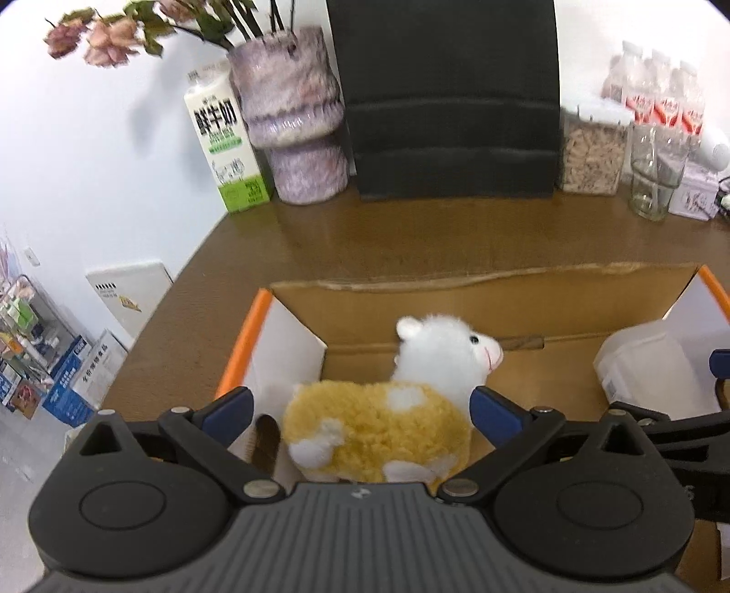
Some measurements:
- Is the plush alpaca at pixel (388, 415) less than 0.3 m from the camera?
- yes
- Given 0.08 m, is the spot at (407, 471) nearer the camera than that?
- no
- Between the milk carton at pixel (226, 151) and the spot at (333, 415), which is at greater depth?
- the milk carton at pixel (226, 151)
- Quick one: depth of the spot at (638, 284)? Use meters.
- 0.182 m
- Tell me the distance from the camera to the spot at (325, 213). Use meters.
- 0.433 m
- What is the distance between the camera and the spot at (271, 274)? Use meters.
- 0.357 m
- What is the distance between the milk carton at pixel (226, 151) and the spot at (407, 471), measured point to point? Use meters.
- 0.466 m
